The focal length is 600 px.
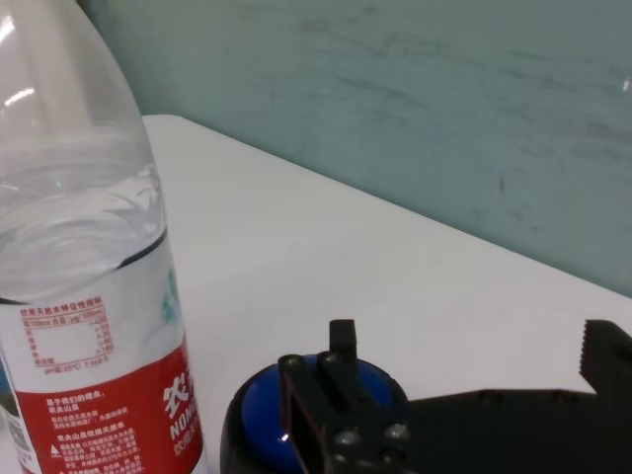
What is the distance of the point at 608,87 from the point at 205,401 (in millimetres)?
288

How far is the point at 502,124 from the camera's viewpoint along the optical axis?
42.2 centimetres

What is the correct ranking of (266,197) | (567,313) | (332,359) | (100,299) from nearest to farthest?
(332,359) < (100,299) < (567,313) < (266,197)

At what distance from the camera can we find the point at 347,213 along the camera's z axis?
52.4 centimetres

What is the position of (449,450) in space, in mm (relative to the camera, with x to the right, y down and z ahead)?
(22, 35, 104)

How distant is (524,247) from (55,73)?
357 mm

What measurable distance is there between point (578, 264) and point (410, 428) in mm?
337

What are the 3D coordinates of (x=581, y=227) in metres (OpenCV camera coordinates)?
(0.168, -0.012, 0.396)

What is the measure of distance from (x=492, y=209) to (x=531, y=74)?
105mm

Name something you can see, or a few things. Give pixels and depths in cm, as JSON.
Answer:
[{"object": "bottle", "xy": [80, 248], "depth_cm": 16.7}, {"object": "button", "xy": [262, 416], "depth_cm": 24.6}]

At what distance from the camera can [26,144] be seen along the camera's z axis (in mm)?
160

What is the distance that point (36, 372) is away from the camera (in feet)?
0.582

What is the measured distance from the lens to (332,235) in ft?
1.592

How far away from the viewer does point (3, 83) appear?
0.516ft

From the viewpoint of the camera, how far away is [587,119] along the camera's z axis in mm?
369

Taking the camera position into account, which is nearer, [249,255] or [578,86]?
[578,86]

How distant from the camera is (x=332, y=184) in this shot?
59.5 cm

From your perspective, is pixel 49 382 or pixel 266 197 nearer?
pixel 49 382
